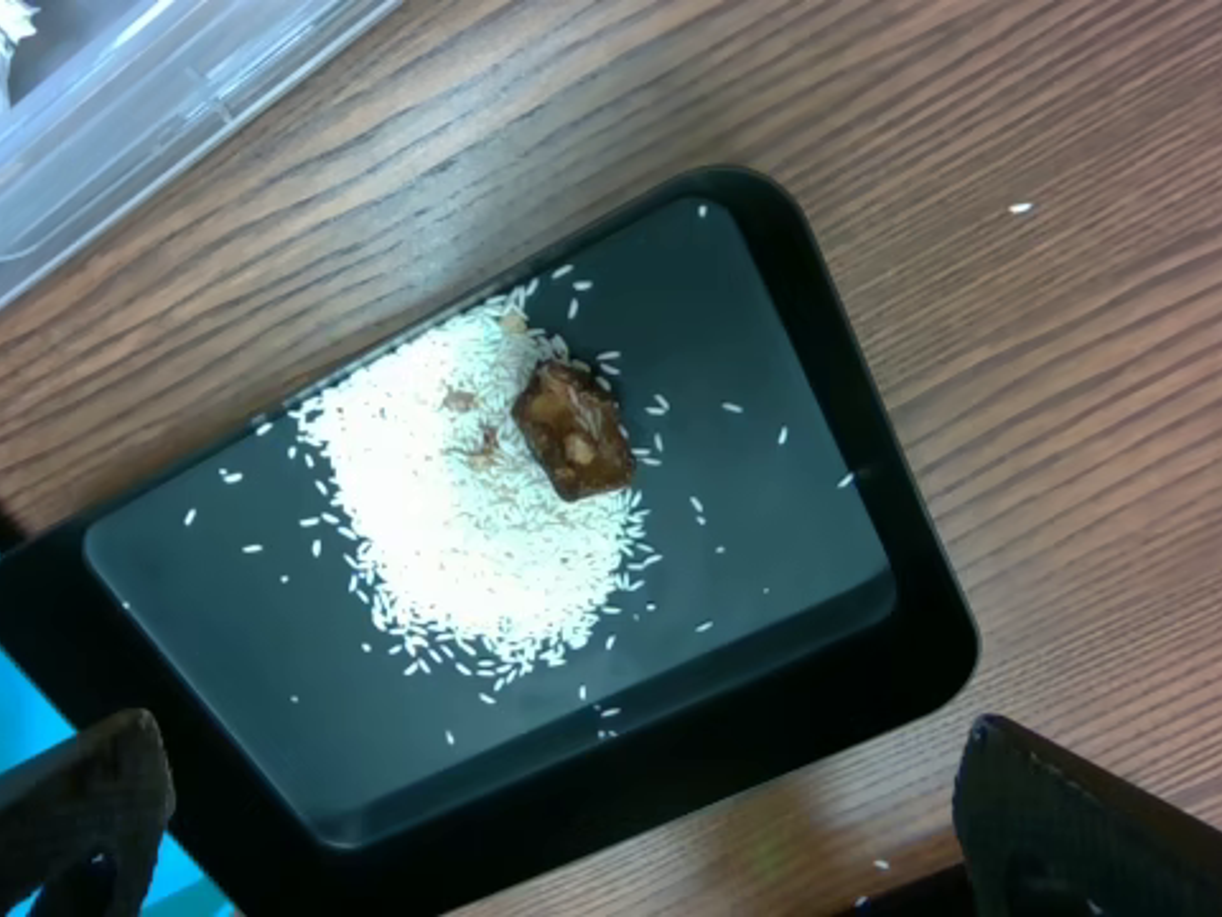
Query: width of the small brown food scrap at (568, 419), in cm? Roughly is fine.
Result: 3 cm.
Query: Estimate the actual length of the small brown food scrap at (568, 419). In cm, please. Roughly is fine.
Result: 4 cm.
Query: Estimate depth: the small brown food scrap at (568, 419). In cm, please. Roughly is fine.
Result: 25 cm.
